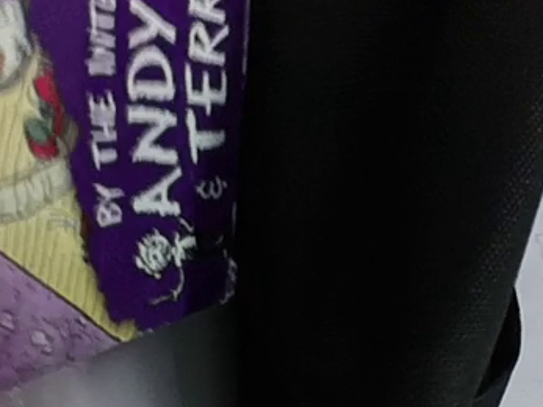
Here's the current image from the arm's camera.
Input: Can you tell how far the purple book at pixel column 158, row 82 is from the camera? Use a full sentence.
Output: The depth of the purple book at pixel column 158, row 82 is 7.6 cm.
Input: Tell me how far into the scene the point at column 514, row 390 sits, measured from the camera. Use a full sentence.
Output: The range from the camera to the point at column 514, row 390 is 58.2 cm.
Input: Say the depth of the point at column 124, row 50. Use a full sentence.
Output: From the lens, the point at column 124, row 50 is about 6.9 cm away.
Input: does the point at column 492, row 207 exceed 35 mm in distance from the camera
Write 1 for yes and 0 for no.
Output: 1
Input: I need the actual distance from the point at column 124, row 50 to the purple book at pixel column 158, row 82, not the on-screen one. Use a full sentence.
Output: The purple book at pixel column 158, row 82 lies at a distance from the point at column 124, row 50 of about 0.8 cm.
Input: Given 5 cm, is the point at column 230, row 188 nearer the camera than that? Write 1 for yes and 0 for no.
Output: 0
